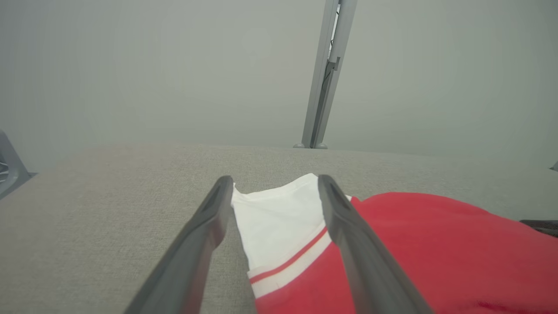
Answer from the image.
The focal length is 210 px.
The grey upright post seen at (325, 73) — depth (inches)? About 23.9 in from the camera.
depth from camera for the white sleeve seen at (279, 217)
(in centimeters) About 22.3 cm.
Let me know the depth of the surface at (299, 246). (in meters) Around 0.190 m.
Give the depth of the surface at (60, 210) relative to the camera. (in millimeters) Estimated at 222 mm.
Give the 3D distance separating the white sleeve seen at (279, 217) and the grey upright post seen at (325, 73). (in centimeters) I get 51.5 cm.
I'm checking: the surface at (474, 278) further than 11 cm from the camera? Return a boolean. true
